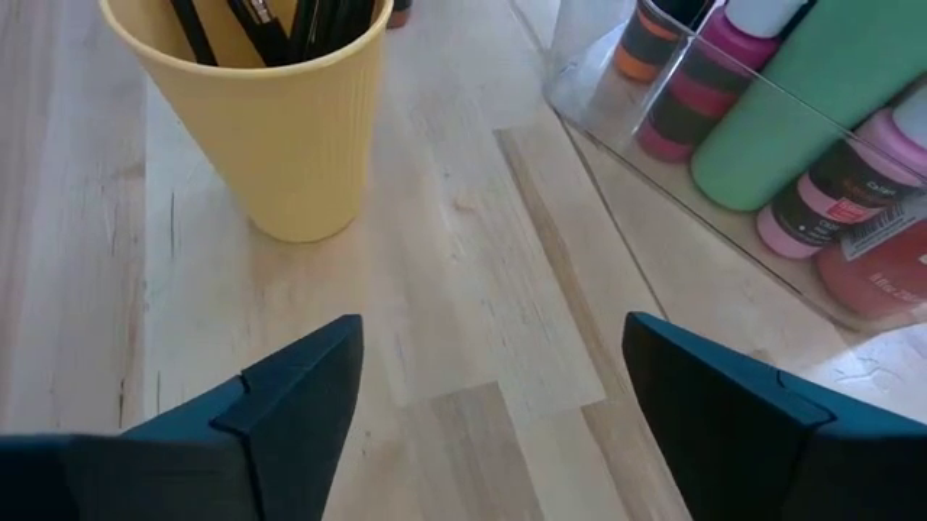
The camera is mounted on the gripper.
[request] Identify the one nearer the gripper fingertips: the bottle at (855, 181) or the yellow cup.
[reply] Of the bottle at (855, 181) and the yellow cup, the manipulator's fingertips sit nearer to the yellow cup.
